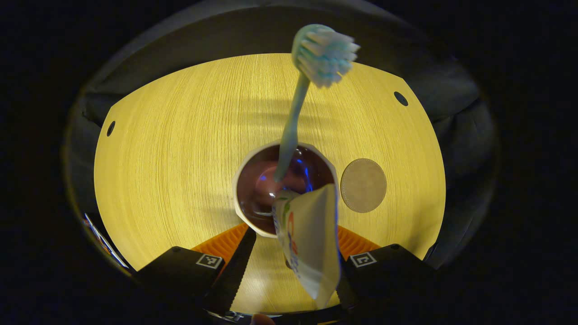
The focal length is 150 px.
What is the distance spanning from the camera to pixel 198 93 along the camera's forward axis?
21.8 centimetres

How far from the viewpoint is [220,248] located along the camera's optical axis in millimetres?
81

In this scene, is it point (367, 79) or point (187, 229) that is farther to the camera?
point (367, 79)

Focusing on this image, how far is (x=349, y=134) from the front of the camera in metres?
0.25

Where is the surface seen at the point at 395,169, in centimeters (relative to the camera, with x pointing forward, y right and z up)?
(25.5, 23.9, -1.5)

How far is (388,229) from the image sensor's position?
231mm

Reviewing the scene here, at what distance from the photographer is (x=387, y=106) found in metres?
0.28

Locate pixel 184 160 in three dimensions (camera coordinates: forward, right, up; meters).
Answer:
(0.200, -0.180, 0.008)

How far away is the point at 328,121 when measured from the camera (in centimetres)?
24.6

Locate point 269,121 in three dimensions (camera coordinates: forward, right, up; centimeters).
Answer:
(23.0, -3.2, 8.2)

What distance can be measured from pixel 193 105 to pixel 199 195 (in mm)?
194

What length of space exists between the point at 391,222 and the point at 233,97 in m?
0.44

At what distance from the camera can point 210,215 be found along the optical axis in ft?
0.64

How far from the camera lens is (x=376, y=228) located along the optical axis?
227 millimetres

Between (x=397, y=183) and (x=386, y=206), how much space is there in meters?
0.07

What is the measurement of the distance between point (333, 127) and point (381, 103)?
19.2cm

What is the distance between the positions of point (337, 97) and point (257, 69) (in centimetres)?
19.1

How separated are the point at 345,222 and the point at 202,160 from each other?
273 mm

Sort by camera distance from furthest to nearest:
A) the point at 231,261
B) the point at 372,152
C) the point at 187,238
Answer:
the point at 372,152 → the point at 187,238 → the point at 231,261

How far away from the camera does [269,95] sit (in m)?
0.24

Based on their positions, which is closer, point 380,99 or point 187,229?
point 187,229

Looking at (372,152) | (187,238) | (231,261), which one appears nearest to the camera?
(231,261)

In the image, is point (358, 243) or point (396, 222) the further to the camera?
point (396, 222)
